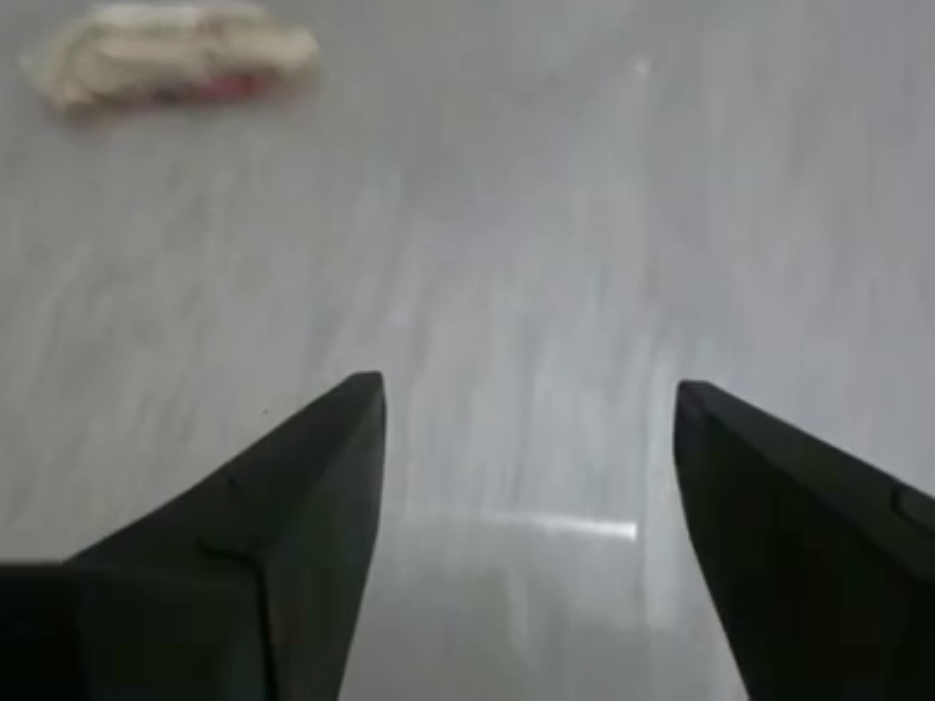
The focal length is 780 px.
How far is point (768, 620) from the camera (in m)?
0.080
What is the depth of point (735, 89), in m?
0.239
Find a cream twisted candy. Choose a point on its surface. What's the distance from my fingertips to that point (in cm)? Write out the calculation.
Where the fingertips would meet: pixel (538, 407), depth: about 10.9 cm
Cream twisted candy: pixel (190, 46), depth: about 21.8 cm
Ahead = object depth - fingertip depth = 21.8 - 10.9 = 10.9 cm
Right of the fingertips: about -8.8 cm
Down from the fingertips: about -8.3 cm
Straight-line distance = sqrt(ahead^2 + right^2 + down^2) = sqrt(10.9^2 + (-8.8)^2 + (-8.3)^2) = 16.3 cm
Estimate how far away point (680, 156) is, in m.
0.228
